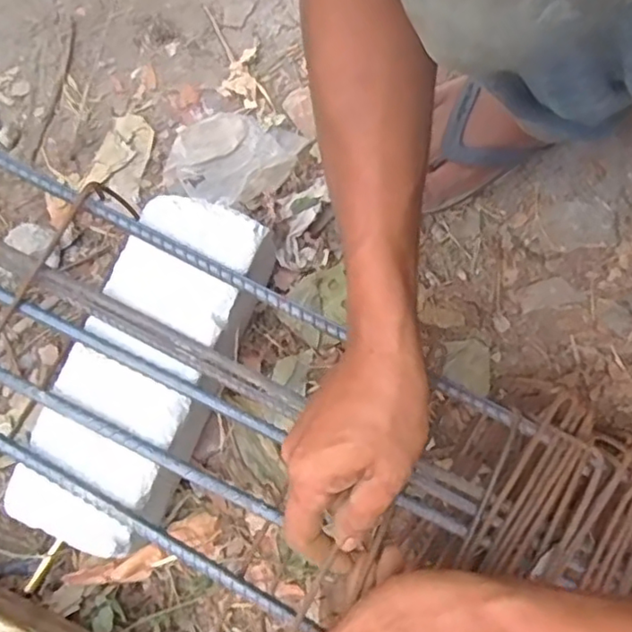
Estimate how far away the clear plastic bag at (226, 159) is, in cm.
58.1
